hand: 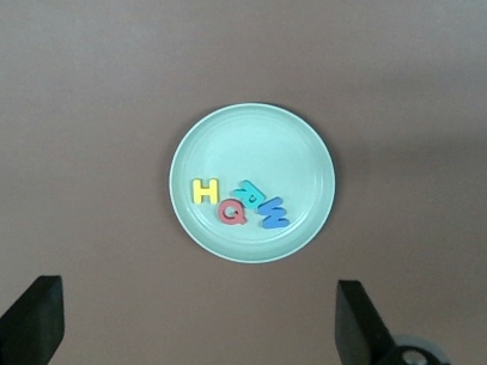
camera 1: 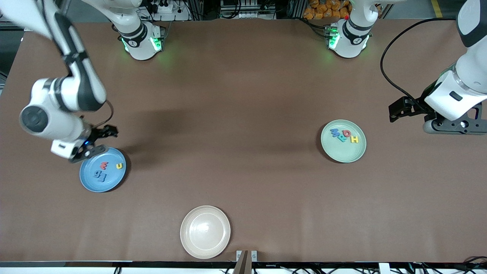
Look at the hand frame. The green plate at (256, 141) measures 20.0cm across.
